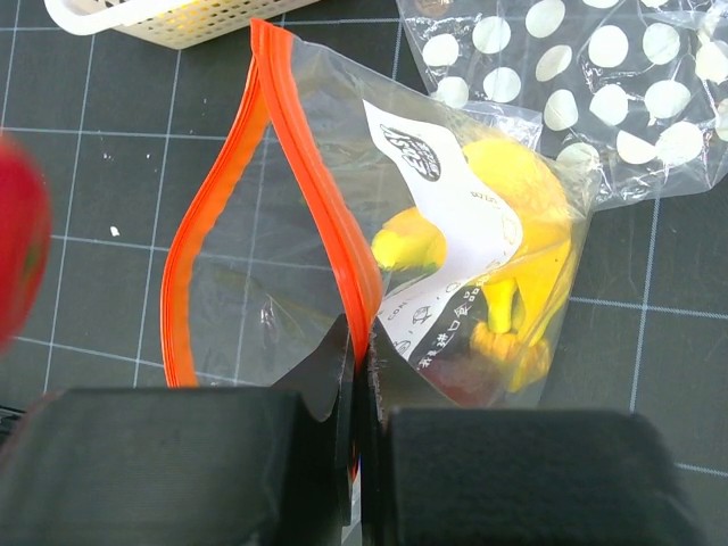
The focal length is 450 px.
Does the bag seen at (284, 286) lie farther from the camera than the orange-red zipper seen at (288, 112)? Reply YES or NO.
YES
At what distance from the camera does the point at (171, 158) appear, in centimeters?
Around 42.1 cm.
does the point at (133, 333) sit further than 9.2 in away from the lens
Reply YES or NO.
YES
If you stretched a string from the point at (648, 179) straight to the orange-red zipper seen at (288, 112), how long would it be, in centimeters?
I get 29.7 cm.
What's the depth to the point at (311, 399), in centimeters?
Approximately 7.9 cm.
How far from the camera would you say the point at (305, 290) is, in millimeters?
379 mm or so.
